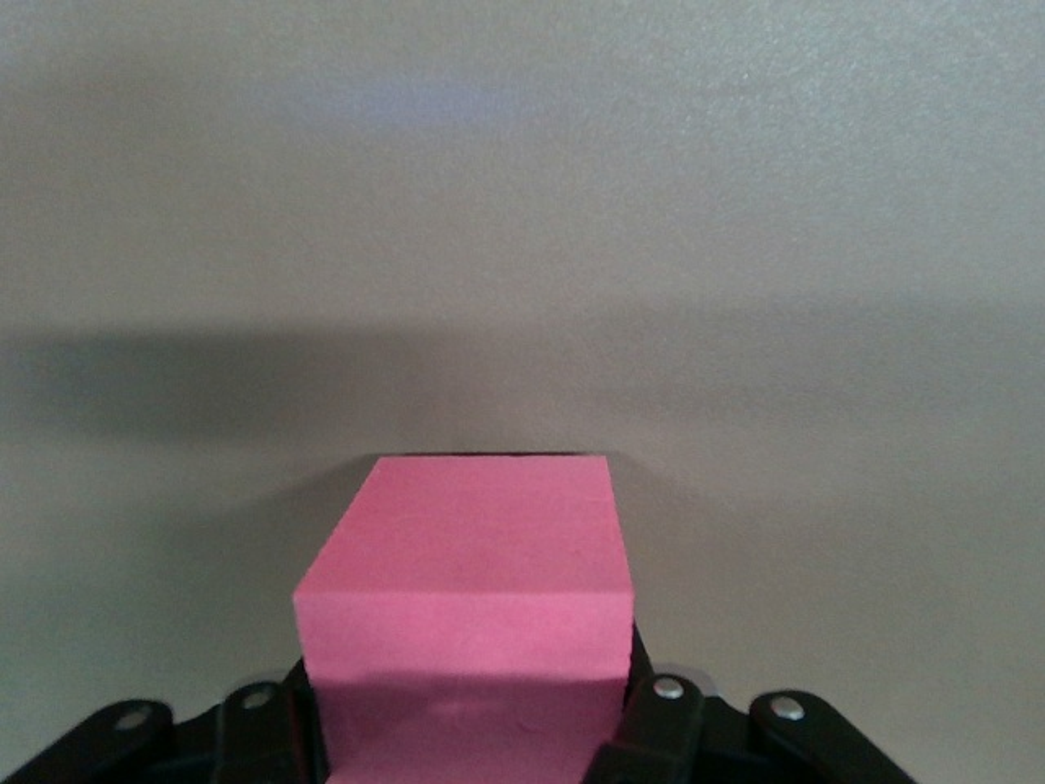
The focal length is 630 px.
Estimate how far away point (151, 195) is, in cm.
15.9
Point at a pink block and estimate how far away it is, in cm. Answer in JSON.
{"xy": [466, 600], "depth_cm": 11.1}
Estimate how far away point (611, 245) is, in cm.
15.8
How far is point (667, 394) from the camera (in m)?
0.168
